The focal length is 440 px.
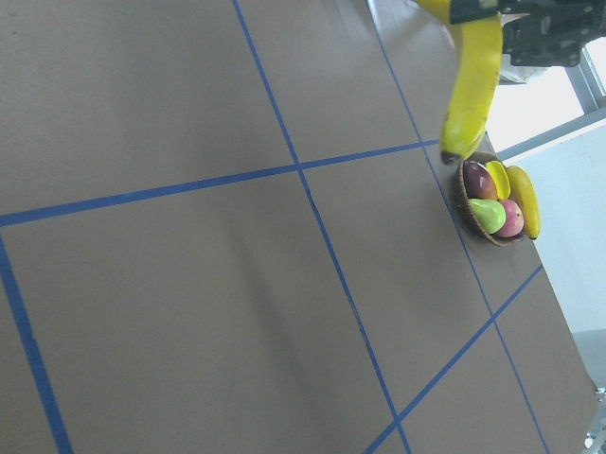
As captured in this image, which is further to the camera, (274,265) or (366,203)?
(366,203)

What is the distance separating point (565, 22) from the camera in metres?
0.36

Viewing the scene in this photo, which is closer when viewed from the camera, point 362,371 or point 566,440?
point 362,371

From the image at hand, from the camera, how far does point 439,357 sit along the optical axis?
29.52 inches

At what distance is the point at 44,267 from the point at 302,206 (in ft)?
1.11

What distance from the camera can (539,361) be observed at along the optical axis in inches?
39.71

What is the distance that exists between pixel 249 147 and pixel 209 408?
33.0 centimetres

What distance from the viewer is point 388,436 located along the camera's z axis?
24.07 inches

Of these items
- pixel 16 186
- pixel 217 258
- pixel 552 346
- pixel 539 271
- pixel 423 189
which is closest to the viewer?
pixel 16 186

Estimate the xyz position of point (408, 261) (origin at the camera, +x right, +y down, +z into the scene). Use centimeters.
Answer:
(18.5, 5.7, 77.1)

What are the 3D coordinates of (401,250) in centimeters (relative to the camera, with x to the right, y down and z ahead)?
(17.1, 3.7, 76.7)

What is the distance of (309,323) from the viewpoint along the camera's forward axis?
0.57 meters

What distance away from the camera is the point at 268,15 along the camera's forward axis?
71.1 cm

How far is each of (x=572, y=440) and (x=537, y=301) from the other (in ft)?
1.06

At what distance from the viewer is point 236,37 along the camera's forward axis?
2.110 feet

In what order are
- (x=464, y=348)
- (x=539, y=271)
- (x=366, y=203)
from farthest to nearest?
(x=539, y=271)
(x=464, y=348)
(x=366, y=203)

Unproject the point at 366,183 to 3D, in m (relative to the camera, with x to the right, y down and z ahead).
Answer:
(0.110, -0.077, 0.755)

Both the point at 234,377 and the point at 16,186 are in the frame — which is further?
the point at 234,377

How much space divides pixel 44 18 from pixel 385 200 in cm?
55.4

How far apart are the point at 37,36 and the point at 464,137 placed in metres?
0.43

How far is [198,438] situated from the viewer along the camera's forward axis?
1.419ft

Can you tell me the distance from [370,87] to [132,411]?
70.3cm

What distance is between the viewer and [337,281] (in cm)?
63.3
